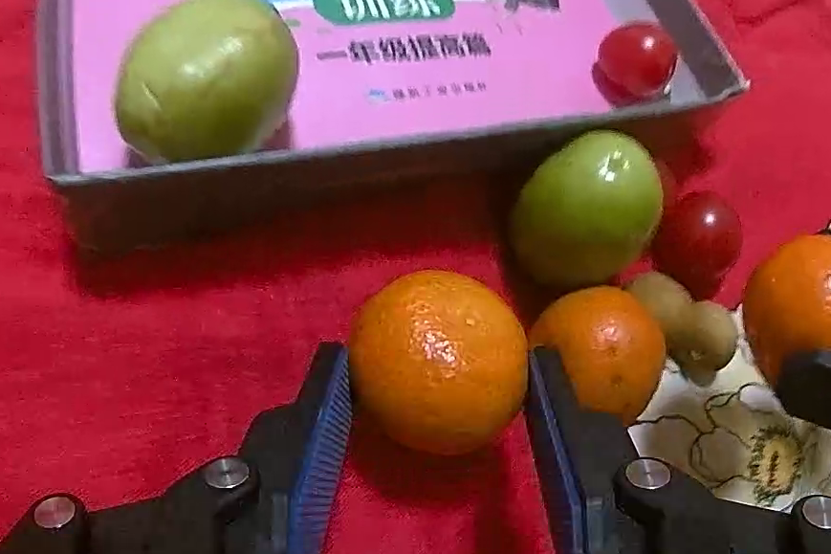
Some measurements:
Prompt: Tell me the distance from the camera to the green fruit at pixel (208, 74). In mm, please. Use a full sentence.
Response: The green fruit at pixel (208, 74) lies at roughly 115 millimeters from the camera.

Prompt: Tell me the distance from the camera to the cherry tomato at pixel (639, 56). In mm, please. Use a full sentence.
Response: The cherry tomato at pixel (639, 56) lies at roughly 200 millimeters from the camera.

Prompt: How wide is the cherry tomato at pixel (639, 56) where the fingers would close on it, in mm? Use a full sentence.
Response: The physical width of the cherry tomato at pixel (639, 56) comes out to 28 millimeters.

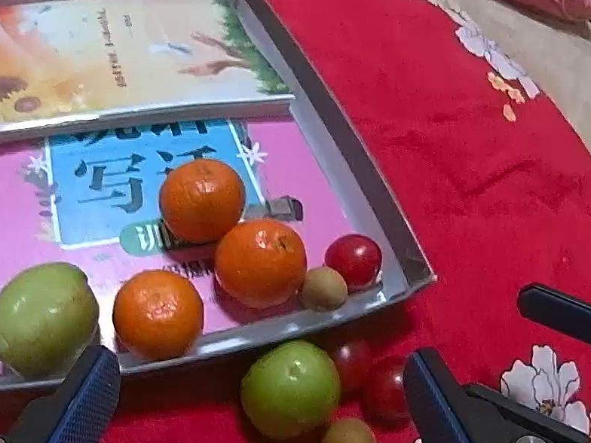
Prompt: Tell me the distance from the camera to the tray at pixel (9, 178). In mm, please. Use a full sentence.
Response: The tray at pixel (9, 178) lies at roughly 221 millimeters from the camera.

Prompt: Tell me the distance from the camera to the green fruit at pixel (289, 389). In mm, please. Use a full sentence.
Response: The green fruit at pixel (289, 389) lies at roughly 174 millimeters from the camera.

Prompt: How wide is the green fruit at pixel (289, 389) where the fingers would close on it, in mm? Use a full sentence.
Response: The physical width of the green fruit at pixel (289, 389) comes out to 41 millimeters.

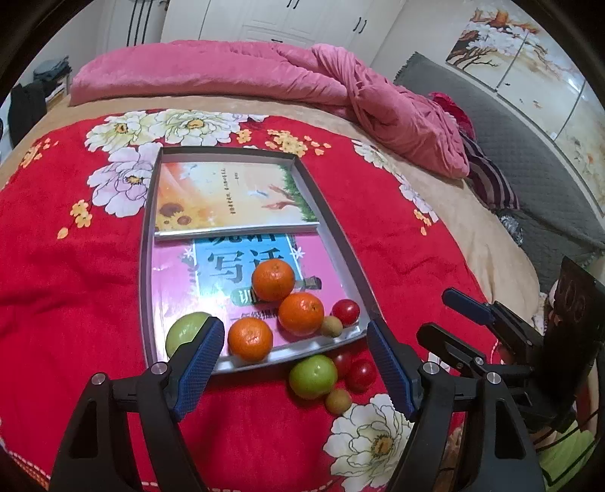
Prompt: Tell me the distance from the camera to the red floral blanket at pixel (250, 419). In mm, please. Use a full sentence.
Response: The red floral blanket lies at roughly 163 millimeters from the camera.

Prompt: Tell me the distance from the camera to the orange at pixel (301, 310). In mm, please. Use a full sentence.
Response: The orange at pixel (301, 310) lies at roughly 199 millimeters from the camera.

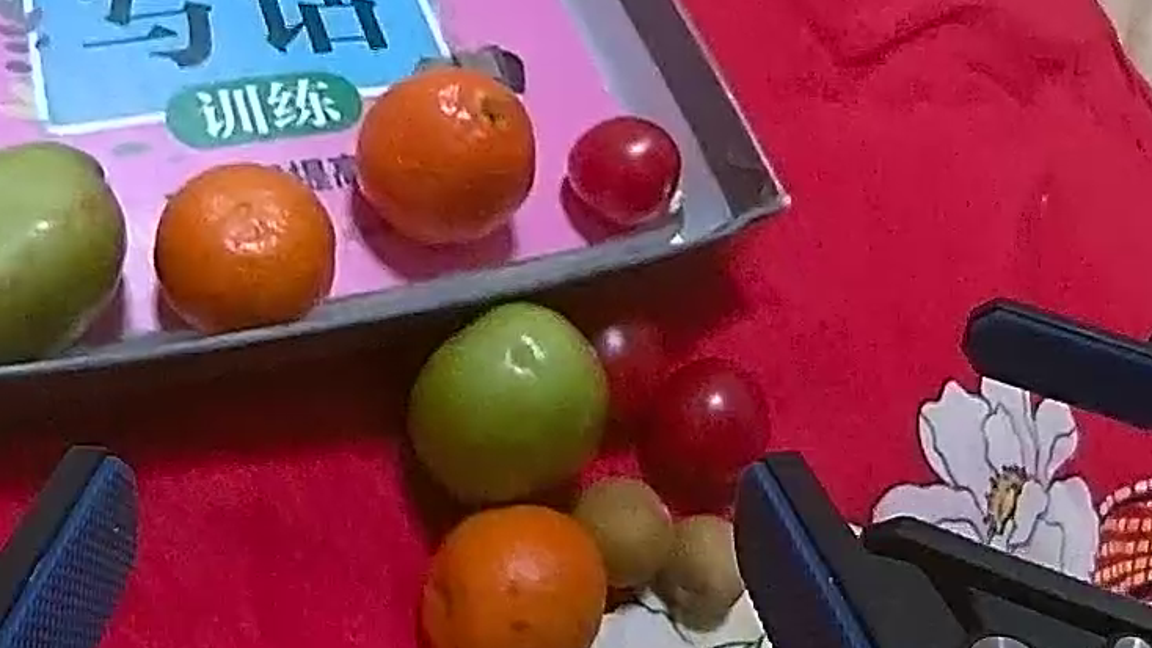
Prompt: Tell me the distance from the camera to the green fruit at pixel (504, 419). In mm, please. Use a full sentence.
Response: The green fruit at pixel (504, 419) lies at roughly 190 millimeters from the camera.

